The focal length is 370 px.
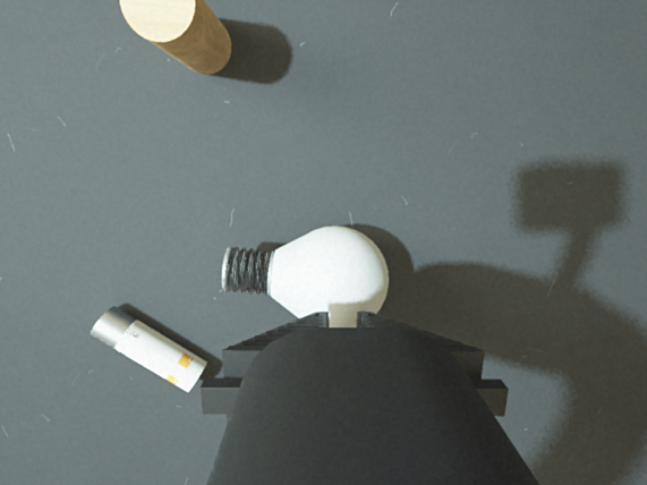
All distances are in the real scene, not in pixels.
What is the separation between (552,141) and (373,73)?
0.364ft

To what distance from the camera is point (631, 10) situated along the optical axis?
200mm

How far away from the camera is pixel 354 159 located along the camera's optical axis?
8.51 inches

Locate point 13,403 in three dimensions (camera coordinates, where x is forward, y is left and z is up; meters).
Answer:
(0.252, 0.220, -0.114)

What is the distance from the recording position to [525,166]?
218 mm

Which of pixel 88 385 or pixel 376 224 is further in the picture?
pixel 88 385

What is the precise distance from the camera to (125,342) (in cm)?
21.9

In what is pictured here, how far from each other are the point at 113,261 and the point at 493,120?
0.245 meters

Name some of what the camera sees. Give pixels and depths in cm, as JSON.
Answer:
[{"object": "cylinder", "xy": [176, 20], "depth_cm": 14.4}, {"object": "battery", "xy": [149, 348], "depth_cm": 22.2}, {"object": "bulb", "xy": [314, 274], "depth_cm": 17.6}]

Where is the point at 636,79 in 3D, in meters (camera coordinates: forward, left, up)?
(0.208, -0.173, 0.090)

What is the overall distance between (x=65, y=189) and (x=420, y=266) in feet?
0.734

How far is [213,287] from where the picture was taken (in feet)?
0.766

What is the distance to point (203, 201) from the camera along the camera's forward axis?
0.221m

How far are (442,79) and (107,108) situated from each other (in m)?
0.191

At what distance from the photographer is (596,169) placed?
219mm

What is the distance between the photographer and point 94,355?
0.800 feet
